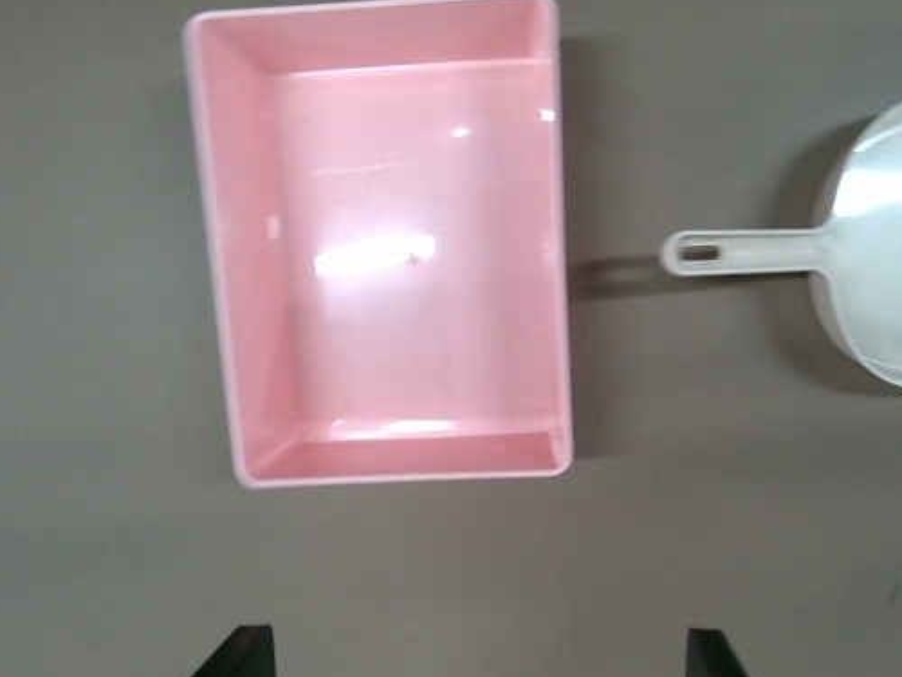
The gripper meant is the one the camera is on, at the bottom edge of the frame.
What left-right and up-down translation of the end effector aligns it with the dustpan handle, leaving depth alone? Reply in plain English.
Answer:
You'd go 0.13 m right and 0.14 m up.
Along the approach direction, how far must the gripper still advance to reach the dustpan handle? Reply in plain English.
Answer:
About 0.35 m, forward only.
